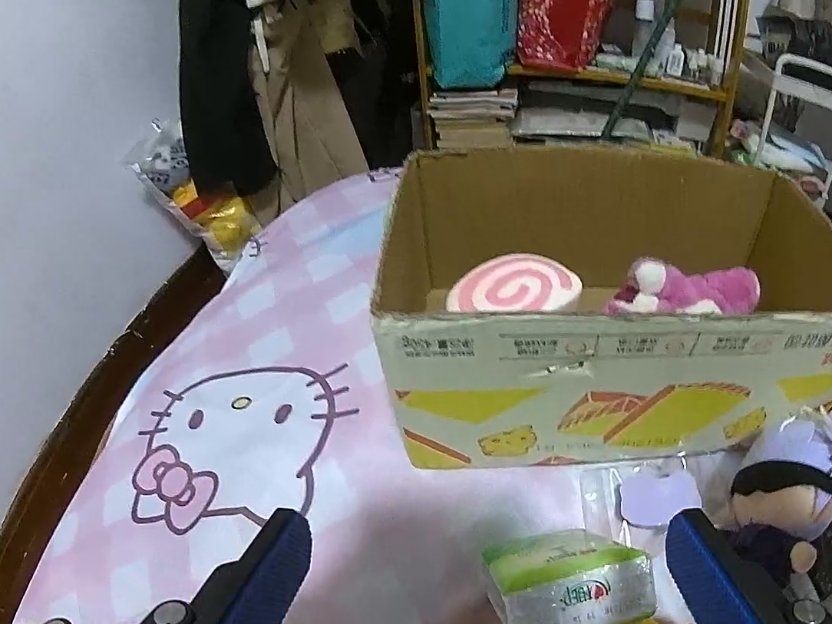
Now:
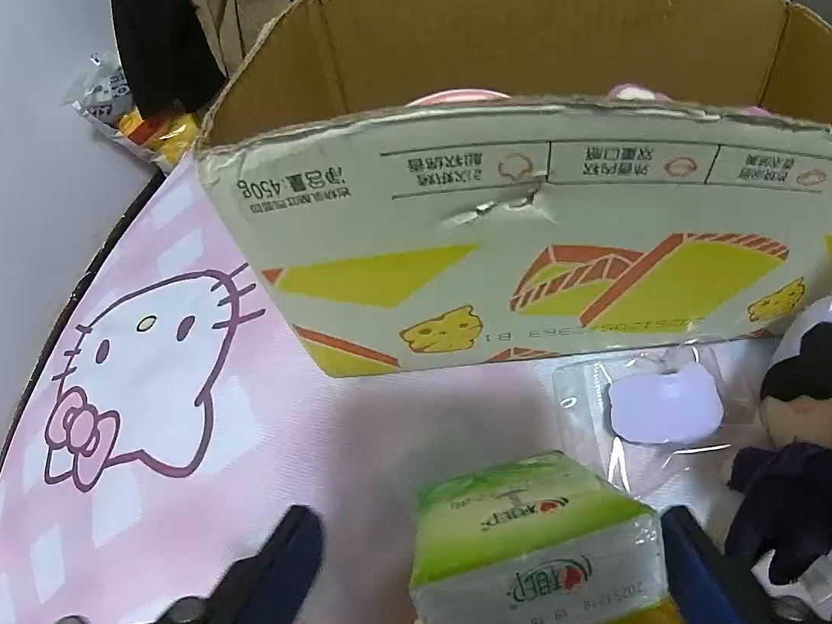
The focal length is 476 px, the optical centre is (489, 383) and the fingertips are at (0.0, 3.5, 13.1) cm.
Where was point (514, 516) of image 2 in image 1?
[564, 556]
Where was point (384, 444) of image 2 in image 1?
[456, 518]
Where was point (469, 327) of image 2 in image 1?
[527, 440]
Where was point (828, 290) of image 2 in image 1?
[784, 414]
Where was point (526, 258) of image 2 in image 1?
[572, 398]
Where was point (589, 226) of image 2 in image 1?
[615, 380]
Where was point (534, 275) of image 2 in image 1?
[576, 409]
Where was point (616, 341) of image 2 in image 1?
[627, 454]
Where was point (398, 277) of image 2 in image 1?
[486, 404]
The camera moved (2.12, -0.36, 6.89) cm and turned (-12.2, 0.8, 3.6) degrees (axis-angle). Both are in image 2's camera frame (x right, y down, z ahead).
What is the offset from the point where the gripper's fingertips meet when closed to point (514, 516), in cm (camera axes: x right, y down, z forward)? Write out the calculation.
In image 1: (564, 556)
Lens distortion: too large to triangulate
Depth ≈ 10.0 cm
Right of the camera = (x - centre x) * depth / focal length = (514 - 489) * 10.0 / 476 = 0.5 cm
Down from the camera = (y - centre y) * depth / focal length = (516 - 383) * 10.0 / 476 = 2.8 cm
Offset = (right, down, depth) - fingertips = (0.5, 2.8, 10.0) - (0.0, 3.5, 13.1) = (0.5, -0.7, -3.1) cm
Would the fingertips close on that exact spot? maybe
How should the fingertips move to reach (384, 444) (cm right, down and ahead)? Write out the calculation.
In image 1: (456, 518)
Lens distortion: small
Without the rotation = (456, 518) rotated by (12.2, -0.8, -3.6) degrees = (456, 415)
Shift in x = 456 - 384 = 72 px
Pixels from centre = 456 - 489 = -33 px
Depth = (focal length * move right - pixels from centre * move ahead) / shift = (476 * 2.12 - (-33) * 6.89) / 72 = (1009.12 - (-227.37)) / 72 = 1236.49 / 72 = 17.2 cm
Right of the camera = (x - centre x) * depth / focal length = (384 - 489) * 17.2 / 476 = -3.8 cm
Down from the camera = (y - centre y) * depth / focal length = (444 - 383) * 17.2 / 476 = 2.2 cm
Offset = (right, down, depth) - fingertips = (-3.8, 2.2, 17.2) - (0.0, 3.5, 13.1) = (-3.8, -1.3, 4.1) cm
Would the fingertips close on that exact spot? no
